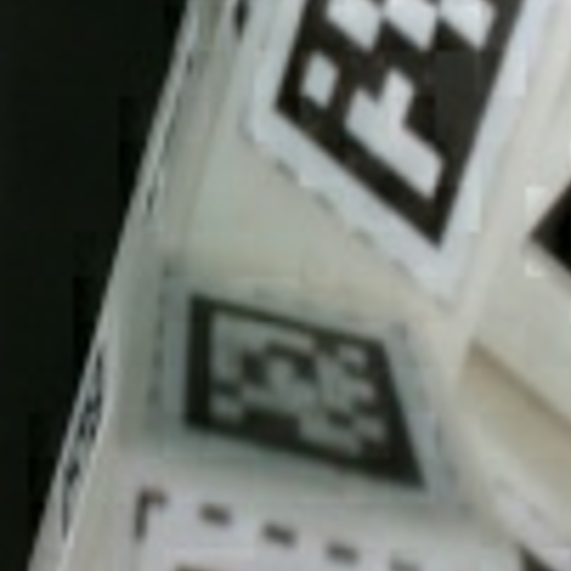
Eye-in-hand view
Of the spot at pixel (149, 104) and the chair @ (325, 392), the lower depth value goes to the chair @ (325, 392).
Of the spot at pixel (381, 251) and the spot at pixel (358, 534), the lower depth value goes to the spot at pixel (358, 534).
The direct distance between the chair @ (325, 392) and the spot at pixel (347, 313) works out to 1.6 centimetres.
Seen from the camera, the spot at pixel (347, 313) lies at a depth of 9.8 centimetres.
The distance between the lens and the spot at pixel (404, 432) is 8.1 centimetres.
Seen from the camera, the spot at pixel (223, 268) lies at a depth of 9.7 centimetres.
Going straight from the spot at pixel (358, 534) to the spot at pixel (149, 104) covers 13.4 centimetres.
